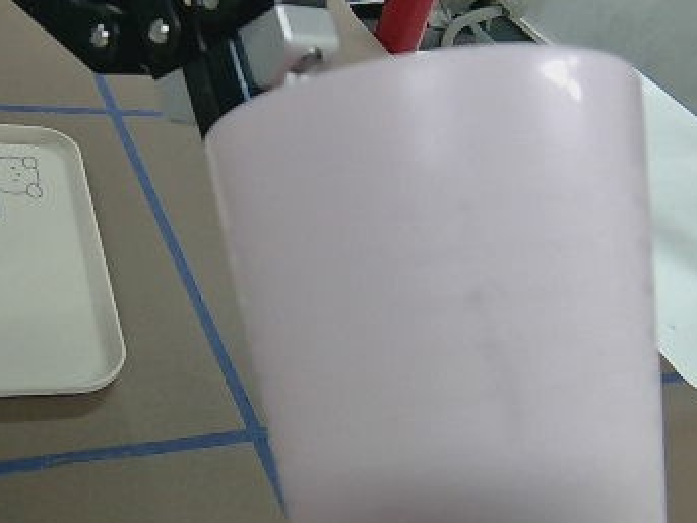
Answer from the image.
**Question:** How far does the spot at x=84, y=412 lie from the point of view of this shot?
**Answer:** 59.2 centimetres.

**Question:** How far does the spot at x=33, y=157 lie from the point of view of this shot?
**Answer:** 78.5 centimetres.

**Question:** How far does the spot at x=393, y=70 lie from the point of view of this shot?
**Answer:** 17.4 centimetres.

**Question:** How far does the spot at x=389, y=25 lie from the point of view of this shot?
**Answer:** 126.1 centimetres.

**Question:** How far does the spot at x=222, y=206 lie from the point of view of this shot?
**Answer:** 20.3 centimetres.

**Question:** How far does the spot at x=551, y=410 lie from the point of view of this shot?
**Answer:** 18.2 centimetres.

